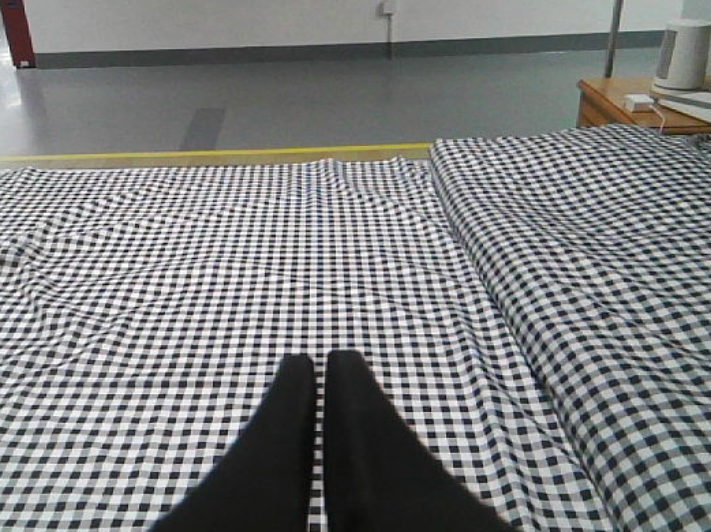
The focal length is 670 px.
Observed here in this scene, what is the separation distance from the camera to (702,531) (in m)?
0.56

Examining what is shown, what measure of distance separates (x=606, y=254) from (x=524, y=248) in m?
0.11

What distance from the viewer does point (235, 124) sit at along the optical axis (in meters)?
3.47

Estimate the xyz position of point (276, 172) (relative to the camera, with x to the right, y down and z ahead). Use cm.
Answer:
(-17.1, -20.2, 144.8)

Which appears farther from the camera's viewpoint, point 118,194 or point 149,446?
point 118,194

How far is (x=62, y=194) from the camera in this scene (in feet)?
4.43

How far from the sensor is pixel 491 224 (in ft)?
3.54

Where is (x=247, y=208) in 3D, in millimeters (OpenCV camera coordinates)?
(-206, -110, 1279)

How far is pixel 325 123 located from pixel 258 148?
48.1cm

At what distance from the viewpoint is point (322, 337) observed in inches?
35.76

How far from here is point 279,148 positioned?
123.24 inches

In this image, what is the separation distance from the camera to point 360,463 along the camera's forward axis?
0.272ft

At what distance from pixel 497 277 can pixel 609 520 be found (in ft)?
1.29

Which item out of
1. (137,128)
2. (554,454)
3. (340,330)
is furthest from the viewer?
(137,128)

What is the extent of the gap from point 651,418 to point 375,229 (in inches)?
24.14

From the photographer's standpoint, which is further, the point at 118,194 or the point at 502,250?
the point at 118,194

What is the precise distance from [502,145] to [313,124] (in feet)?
7.18

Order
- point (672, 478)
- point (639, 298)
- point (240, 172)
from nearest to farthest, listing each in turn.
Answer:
point (672, 478) < point (639, 298) < point (240, 172)

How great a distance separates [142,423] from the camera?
0.76m

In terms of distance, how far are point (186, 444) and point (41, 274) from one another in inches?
18.91

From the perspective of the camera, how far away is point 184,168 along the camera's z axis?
1484 mm

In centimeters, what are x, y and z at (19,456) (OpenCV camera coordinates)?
(-35.9, 20.3, 72.4)
